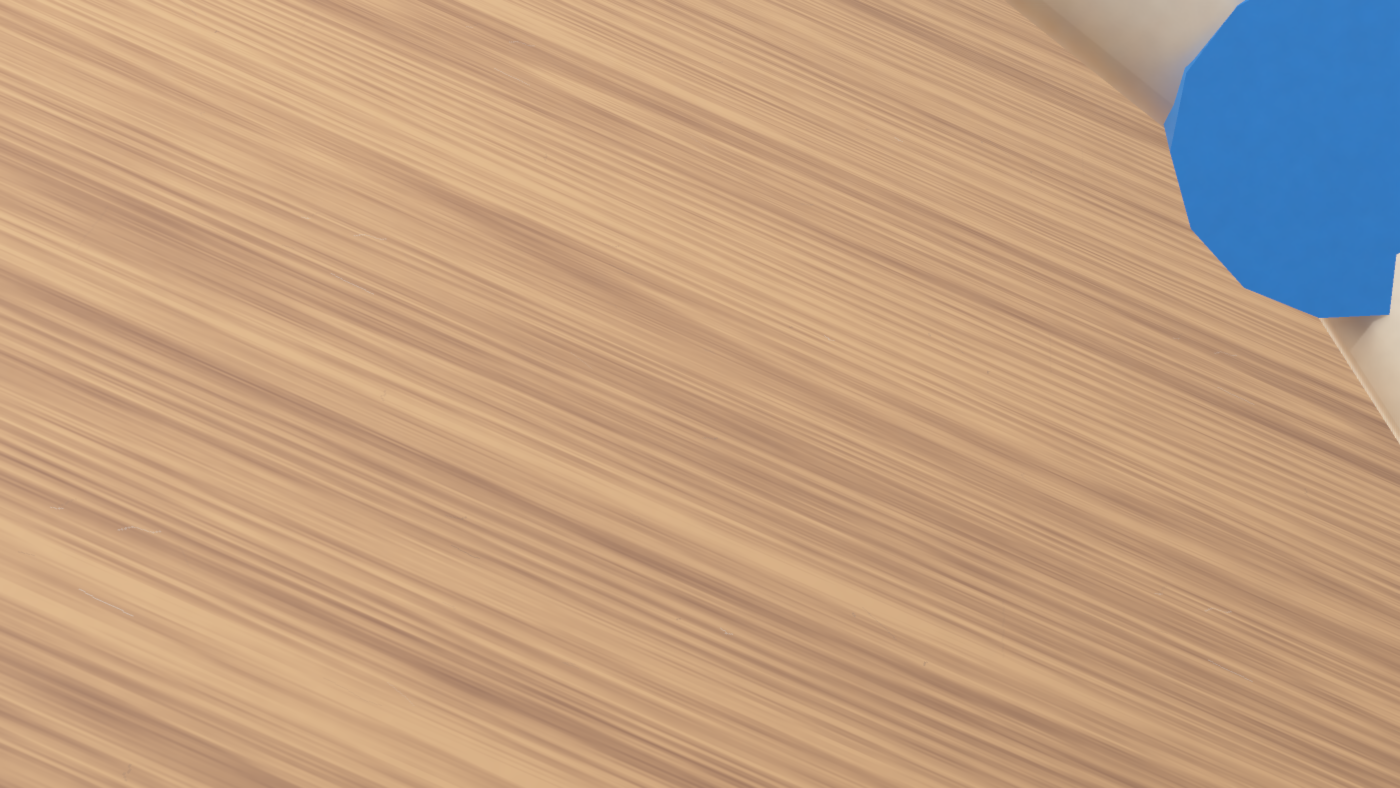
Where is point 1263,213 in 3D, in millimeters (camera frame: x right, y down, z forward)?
(98, -31, 745)

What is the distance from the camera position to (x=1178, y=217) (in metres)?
2.016

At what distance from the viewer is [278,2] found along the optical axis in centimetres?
174.1

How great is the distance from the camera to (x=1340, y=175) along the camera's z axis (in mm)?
742

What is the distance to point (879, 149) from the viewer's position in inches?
75.21

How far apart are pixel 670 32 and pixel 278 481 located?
0.704m

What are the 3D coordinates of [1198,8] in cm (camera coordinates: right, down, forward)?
(8.5, -6.6, 73.3)

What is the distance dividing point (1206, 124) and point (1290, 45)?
2.0 cm

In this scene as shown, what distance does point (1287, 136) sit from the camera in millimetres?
740

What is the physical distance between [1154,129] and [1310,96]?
1.431m

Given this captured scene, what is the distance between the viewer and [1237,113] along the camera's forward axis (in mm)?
739

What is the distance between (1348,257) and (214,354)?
664 millimetres

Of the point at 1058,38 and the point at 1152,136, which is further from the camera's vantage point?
the point at 1152,136

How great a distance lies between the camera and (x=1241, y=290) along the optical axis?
76.38 inches

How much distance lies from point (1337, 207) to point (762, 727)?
1.767 ft

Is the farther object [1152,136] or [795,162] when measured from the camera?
[1152,136]

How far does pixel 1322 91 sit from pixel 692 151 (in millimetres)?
1055

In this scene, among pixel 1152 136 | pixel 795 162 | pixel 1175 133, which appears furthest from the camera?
pixel 1152 136

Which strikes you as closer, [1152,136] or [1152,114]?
[1152,114]

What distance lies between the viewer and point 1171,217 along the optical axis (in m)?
2.011

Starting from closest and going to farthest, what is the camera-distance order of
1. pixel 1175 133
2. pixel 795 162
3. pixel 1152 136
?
pixel 1175 133
pixel 795 162
pixel 1152 136

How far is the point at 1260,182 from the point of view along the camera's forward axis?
2.438 ft

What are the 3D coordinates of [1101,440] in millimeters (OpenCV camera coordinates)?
(154, 18, 1649)
